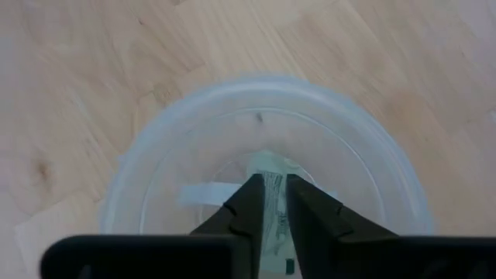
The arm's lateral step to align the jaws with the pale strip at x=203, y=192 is 36 mm to the left.
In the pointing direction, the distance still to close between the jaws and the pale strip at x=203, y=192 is 23 mm.
